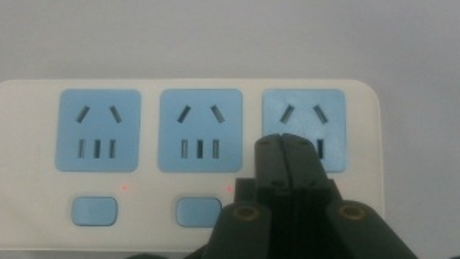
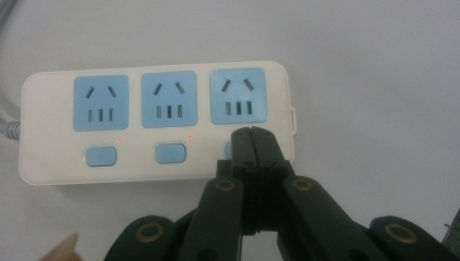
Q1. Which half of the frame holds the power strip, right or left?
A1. left

